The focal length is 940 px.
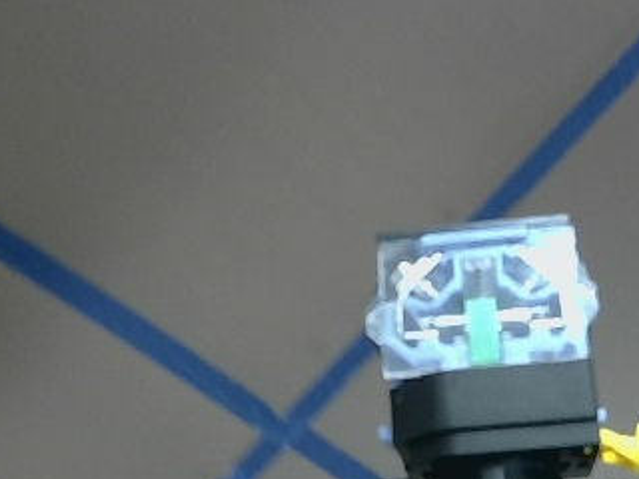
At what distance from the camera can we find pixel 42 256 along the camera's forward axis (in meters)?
0.28

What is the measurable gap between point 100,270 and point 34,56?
0.06 meters

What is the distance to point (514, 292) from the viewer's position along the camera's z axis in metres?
0.15

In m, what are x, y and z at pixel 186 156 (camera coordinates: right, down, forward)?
(-0.038, -0.023, 0.278)

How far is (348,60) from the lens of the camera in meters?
0.28

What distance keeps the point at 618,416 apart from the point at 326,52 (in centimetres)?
16.9

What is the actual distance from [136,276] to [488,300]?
0.16 metres

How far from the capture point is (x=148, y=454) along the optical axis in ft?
0.99

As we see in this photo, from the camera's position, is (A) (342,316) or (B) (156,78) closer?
(B) (156,78)

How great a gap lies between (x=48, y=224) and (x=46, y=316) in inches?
1.09

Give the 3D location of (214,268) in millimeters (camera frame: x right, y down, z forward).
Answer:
(-31, 9, 289)

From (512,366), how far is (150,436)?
0.18 meters

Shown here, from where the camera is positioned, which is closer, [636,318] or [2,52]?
[2,52]

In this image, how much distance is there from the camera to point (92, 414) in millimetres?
295

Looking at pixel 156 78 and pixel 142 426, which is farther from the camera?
pixel 142 426

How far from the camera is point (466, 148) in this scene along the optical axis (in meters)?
0.29

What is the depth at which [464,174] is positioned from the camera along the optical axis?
0.966ft

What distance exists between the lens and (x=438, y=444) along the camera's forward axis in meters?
0.14

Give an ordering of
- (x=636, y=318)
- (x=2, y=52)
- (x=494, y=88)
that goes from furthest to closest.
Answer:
(x=636, y=318) > (x=494, y=88) > (x=2, y=52)

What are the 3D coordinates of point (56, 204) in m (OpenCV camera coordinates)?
(-0.073, -0.009, 0.276)

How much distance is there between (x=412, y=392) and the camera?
0.14 m

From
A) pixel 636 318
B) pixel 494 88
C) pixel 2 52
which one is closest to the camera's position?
pixel 2 52

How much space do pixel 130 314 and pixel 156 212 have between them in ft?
0.11
